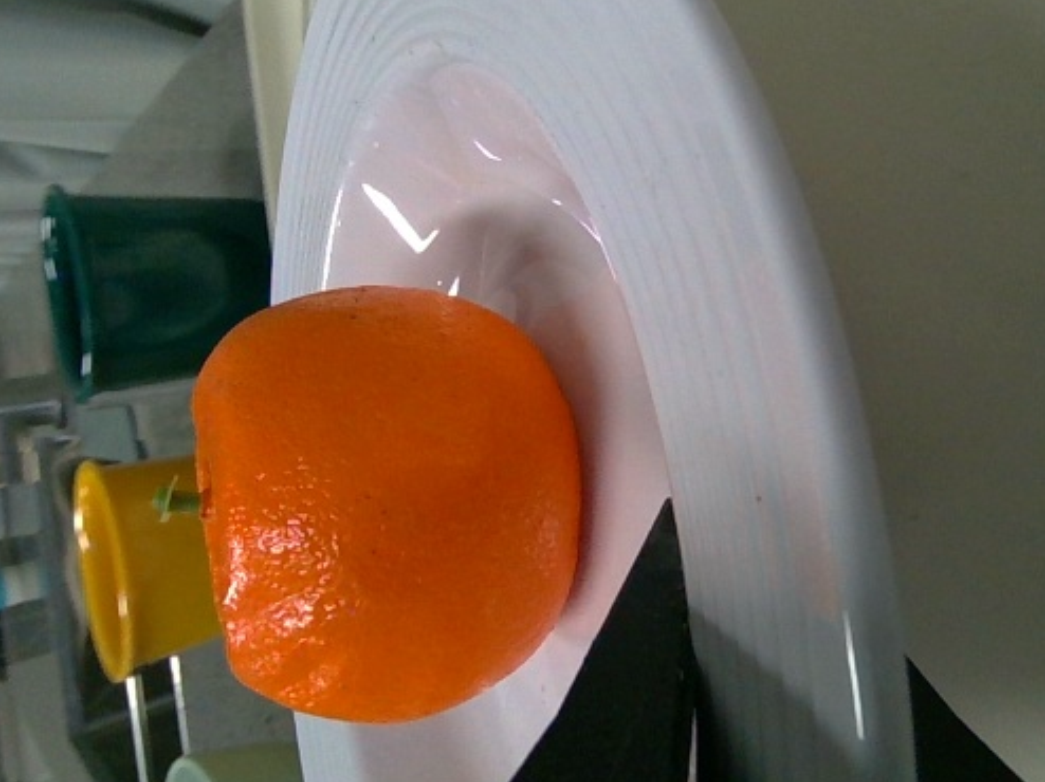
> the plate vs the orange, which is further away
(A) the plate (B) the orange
B
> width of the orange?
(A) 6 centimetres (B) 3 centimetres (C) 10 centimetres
A
